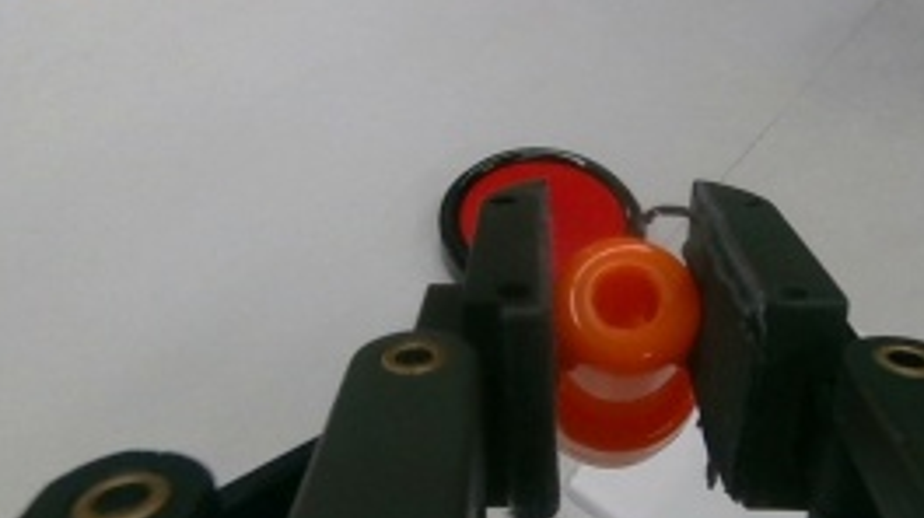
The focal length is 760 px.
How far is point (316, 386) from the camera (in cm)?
22.0
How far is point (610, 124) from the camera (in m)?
0.30
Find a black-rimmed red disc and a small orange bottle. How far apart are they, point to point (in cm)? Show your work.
Black-rimmed red disc: pixel (596, 208), depth ≈ 25.8 cm
Small orange bottle: pixel (624, 288), depth ≈ 10.6 cm
Difference in the image plane ≈ 3.3 cm
Depth difference = 25.8 - 10.6 = 15.2 cm
Straight-line distance = sqrt(difference in the image plane^2 + depth difference^2) = sqrt(3.3^2 + 15.2^2) = 15.6 cm
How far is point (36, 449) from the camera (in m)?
0.20
